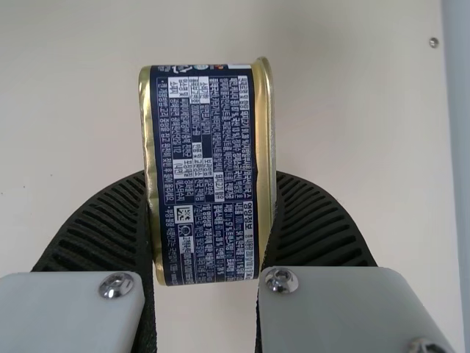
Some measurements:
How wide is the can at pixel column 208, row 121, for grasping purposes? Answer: Approximately 1.8 inches
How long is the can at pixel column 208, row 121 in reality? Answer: Approximately 3.0 inches
